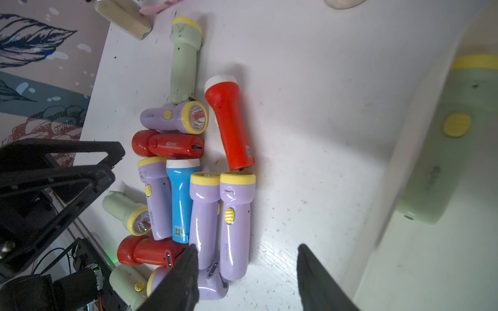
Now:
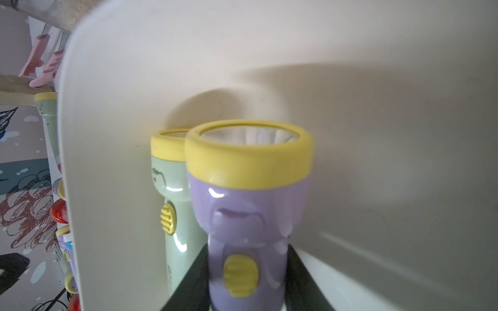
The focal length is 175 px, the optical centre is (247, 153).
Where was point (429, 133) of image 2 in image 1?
out of view
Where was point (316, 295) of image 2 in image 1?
on the gripper
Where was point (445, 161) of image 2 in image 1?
out of view
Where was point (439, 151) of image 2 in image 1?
out of view
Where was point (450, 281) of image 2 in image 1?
out of view
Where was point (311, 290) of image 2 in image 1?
on the gripper
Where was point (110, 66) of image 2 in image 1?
out of view
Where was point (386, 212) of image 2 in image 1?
out of view
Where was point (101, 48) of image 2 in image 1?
out of view
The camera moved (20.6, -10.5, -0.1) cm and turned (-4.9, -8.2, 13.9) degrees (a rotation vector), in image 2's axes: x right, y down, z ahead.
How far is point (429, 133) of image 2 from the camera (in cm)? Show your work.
Same point in image 1: out of view, so can't triangulate
Depth by eye ~ 6.1 cm
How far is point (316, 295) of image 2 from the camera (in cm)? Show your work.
Same point in image 1: it moves with the camera, so can't triangulate
Depth by eye ~ 6.2 cm
